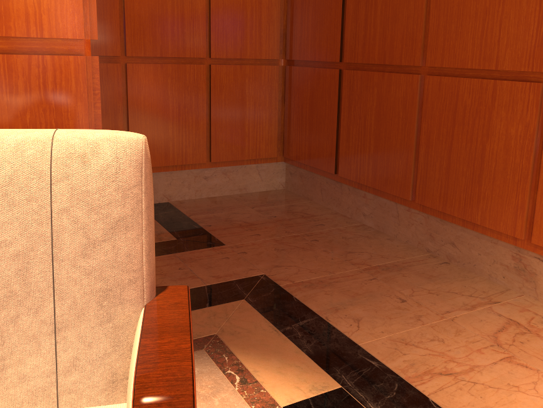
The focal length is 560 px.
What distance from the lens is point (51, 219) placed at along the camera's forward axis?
121cm

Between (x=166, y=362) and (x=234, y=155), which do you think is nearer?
(x=166, y=362)

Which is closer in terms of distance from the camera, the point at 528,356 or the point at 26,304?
the point at 26,304

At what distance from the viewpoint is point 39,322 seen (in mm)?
1228

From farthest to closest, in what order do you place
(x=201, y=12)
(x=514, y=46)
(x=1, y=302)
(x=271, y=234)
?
1. (x=201, y=12)
2. (x=271, y=234)
3. (x=514, y=46)
4. (x=1, y=302)

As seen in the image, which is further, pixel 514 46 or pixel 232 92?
pixel 232 92

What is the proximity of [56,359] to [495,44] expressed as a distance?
239 centimetres

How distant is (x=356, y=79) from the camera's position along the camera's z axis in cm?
367

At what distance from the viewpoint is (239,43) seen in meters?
4.23

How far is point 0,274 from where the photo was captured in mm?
1201

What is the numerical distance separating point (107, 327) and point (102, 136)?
1.39ft

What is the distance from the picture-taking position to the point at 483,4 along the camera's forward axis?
2.70 metres

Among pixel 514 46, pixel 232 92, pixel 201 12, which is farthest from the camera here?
pixel 232 92

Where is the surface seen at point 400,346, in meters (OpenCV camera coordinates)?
(0.52, 0.58, 2.27)

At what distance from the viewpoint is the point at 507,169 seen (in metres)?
2.70

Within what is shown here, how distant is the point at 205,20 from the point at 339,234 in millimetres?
1861

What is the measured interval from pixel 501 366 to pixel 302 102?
105 inches

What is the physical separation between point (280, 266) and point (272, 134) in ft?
5.69

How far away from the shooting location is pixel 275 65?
445 cm

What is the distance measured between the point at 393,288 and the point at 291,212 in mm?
1407

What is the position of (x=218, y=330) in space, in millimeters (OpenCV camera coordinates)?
(-224, 530, 2383)

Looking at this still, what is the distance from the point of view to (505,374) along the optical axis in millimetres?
2079

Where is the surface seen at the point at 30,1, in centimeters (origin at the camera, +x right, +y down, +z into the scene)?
(-69, -58, 159)
